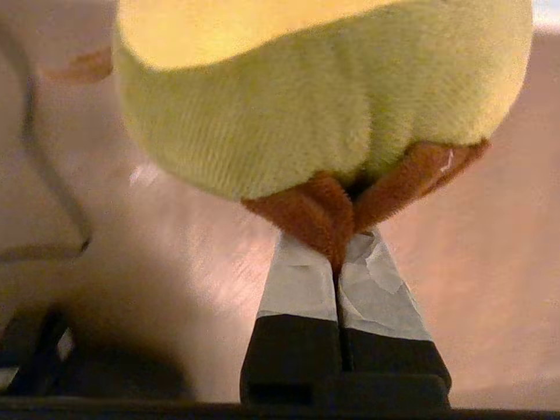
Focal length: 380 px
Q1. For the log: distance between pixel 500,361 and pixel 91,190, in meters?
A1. approximately 1.002 meters

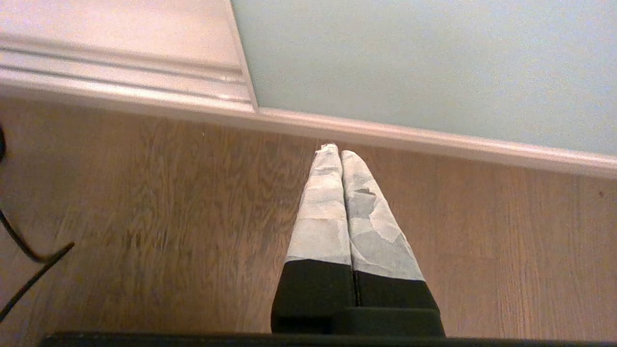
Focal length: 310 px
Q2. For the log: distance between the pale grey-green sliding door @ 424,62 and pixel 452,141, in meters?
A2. approximately 0.266 meters

